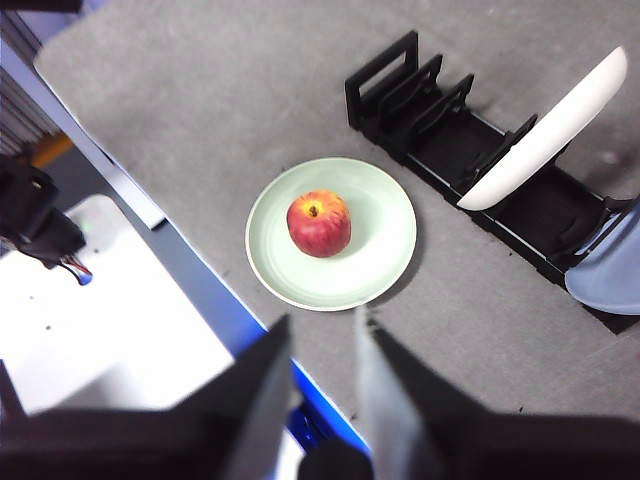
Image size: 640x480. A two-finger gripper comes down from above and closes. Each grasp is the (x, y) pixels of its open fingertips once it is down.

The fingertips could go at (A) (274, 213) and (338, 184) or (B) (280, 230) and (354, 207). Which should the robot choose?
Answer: B

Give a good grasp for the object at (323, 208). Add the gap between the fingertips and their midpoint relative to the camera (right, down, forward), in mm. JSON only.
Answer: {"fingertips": [[281, 236], [358, 216]], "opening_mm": 90, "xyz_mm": [-9, -14, 508]}

